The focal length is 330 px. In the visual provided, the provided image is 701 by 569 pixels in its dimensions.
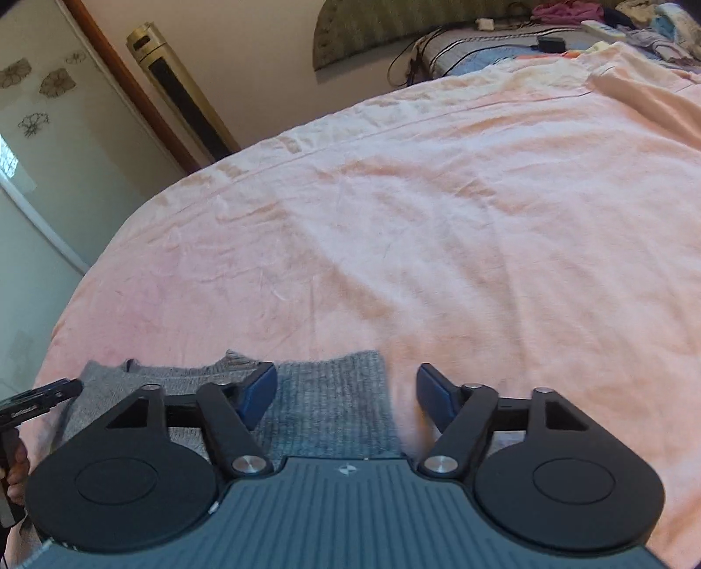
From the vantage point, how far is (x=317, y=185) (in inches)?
12.52

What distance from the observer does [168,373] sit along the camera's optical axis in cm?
20.0

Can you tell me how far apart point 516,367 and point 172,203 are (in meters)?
0.608

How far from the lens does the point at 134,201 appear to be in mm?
1053

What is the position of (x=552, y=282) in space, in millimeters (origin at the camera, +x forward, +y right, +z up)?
(145, 107, 5)

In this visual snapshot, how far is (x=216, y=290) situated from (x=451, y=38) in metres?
0.890

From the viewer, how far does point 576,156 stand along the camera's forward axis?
0.189m

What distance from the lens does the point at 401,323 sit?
0.581 ft

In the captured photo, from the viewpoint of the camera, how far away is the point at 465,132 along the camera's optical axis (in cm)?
27.0

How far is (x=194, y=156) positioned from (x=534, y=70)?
4.682 ft

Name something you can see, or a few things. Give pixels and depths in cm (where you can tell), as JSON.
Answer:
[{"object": "pink sheet", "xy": [438, 219], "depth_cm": 21.5}, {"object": "wardrobe door", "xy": [44, 110]}]

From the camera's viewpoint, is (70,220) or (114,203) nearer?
(70,220)

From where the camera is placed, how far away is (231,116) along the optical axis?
1121 mm

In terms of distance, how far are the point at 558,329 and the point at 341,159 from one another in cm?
27.8

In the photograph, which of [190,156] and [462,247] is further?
[190,156]

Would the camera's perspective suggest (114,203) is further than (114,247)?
Yes

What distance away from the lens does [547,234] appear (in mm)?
163

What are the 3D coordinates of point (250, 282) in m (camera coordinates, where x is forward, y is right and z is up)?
(0.268, -0.081, 0.009)
